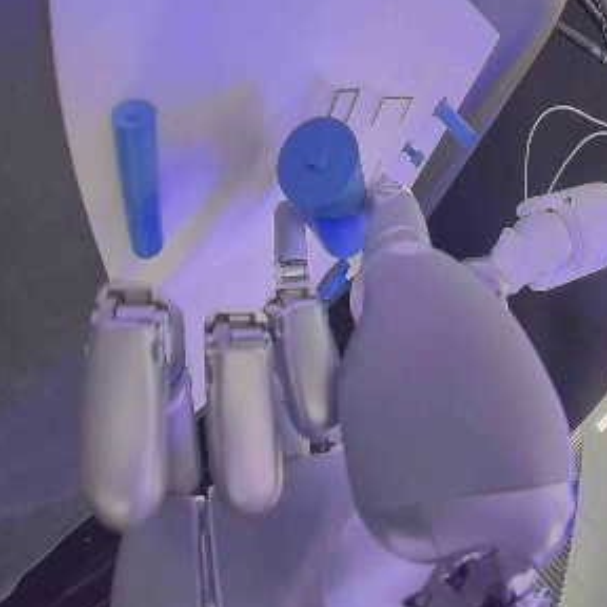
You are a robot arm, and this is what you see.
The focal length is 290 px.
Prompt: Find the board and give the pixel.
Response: (239, 11)

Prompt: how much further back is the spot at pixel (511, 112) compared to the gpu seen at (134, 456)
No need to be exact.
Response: No gpu in view, so I can't say.

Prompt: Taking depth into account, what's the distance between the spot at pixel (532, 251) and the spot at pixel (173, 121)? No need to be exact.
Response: 15 inches

